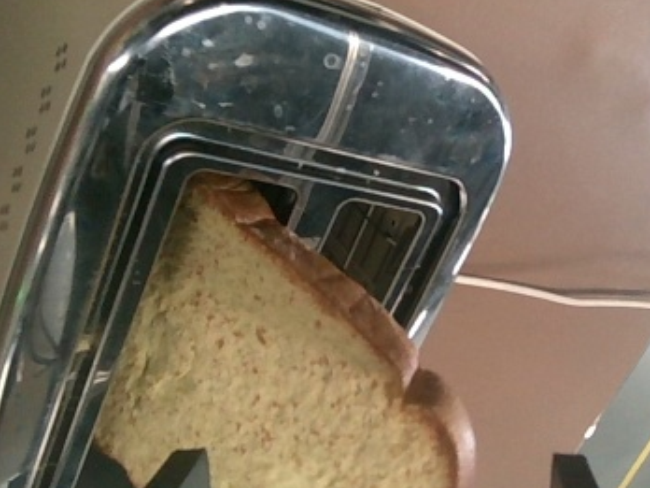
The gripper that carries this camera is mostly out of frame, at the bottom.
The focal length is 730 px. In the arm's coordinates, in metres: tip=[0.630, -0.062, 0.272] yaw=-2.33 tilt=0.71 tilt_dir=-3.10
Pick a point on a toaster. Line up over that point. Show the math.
Toaster: at (299, 122)
Where the gripper would land: (114, 80)
Error right in the image ≈ 0.024 m
Error up in the image ≈ 0.046 m (measured in the arm's xy plane; from this camera angle, the point appears below the landing spot)
Image right, in the arm's axes = (cos(yaw), sin(yaw)) = (cos(-2.33), sin(-2.33)) = (-0.688, -0.725)
Image up, in the arm's axes = (-sin(yaw), cos(yaw)) = (0.725, -0.688)
Move = error right · image right + error up · image up = 0.024 · (-0.688, -0.725) + 0.046 · (0.725, -0.688) = (0.017, -0.049) m
New position = tip + move = (0.630, -0.062) + (0.017, -0.049) = (0.647, -0.111) m
Distance to move = √(0.017² + (-0.049)²) = 0.052 m
Already lined up (within 0.02 m)? 0.052 ≥ 0.02, so no
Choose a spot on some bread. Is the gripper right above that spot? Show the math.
Bread: at (292, 447)
Where the gripper would land: (114, 80)
Error right in the image ≈ -0.017 m (measured in the arm's xy plane; from this camera angle, the point appears right of the landing spot)
Error up in the image ≈ 0.012 m (measured in the arm's xy plane; from this camera angle, the point appears below the landing spot)
Image right, in the arm's axes = (cos(yaw), sin(yaw)) = (cos(-2.33), sin(-2.33)) = (-0.688, -0.725)
Image up, in the arm's axes = (-sin(yaw), cos(yaw)) = (0.725, -0.688)
Move = error right · image right + error up · image up = -0.017 · (-0.688, -0.725) + 0.012 · (0.725, -0.688) = (0.020, 0.004) m
New position = tip + move = (0.630, -0.062) + (0.020, 0.004) = (0.650, -0.058) m
Distance to move = √(0.020² + 0.004²) = 0.02040 m
Lined up (within 0.02 m)? 0.02040 ≥ 0.02, so no
